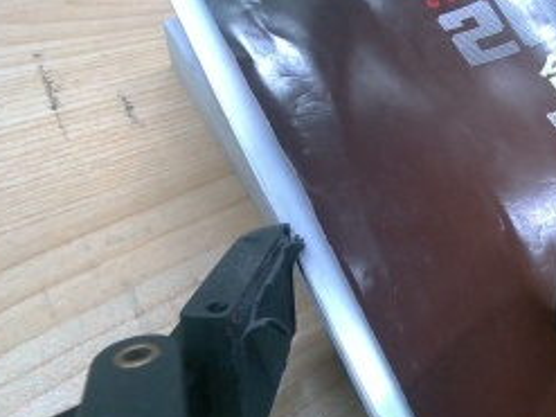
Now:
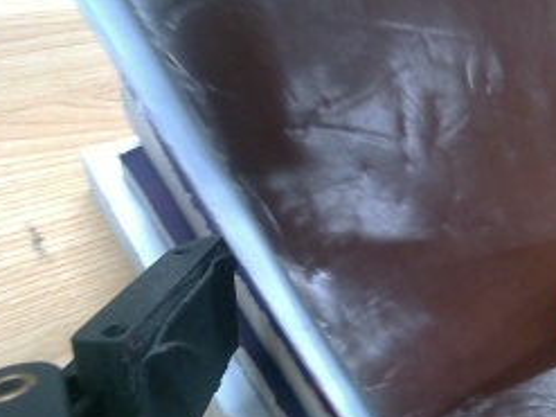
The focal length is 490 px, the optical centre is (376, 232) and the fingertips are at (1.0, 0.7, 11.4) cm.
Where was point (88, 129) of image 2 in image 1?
[166, 10]
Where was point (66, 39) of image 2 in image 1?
out of view
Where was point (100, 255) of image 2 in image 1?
[183, 122]
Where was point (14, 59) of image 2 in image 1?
out of view
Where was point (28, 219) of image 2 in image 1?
[119, 89]
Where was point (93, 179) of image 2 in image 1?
[175, 48]
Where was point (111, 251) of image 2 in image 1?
[193, 119]
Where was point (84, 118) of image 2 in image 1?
out of view
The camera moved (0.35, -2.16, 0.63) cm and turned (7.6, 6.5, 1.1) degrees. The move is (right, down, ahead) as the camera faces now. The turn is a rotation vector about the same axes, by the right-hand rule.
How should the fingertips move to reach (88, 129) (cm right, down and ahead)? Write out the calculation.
Match in image 1: (166, 10)
Lens distortion: small
Corrected for the turn = (166, 10) rotated by (-7.6, -6.5, -1.1) degrees = (105, 79)
Parallax in y = 79 - 129 = -50 px
Pixels from centre = 79 - 232 = -153 px
Depth = (focal length * move down - pixels from centre * move ahead) / parallax = (490 * (-2.16) - (-153) * 0.63) / (-50) = (-1058.4 - (-96.39)) / (-50) = -962.01 / (-50) = 19.2 cm
Right of the camera = (x - centre x) * depth / focal length = (88 - 376) * 19.2 / 490 = -11.3 cm
Down from the camera = (y - centre y) * depth / focal length = (129 - 232) * 19.2 / 490 = -4.0 cm
From the fingertips = (right, down, depth) - fingertips = (-11.3, -4.0, 19.2) - (1.0, 0.7, 11.4) = (-12.3, -4.7, 7.8) cm
Between the fingers? no
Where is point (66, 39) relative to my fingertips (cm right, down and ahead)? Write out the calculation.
Match in image 1: out of view, so can't triangulate
Estimated depth: about 21.8 cm
Right of the camera: about -14.0 cm
Down from the camera: about -8.7 cm
From the fingertips = (right, down, depth) - fingertips = (-14.0, -8.7, 21.8) - (1.0, 0.7, 11.4) = (-15.0, -9.4, 10.4) cm
Between the fingers? no
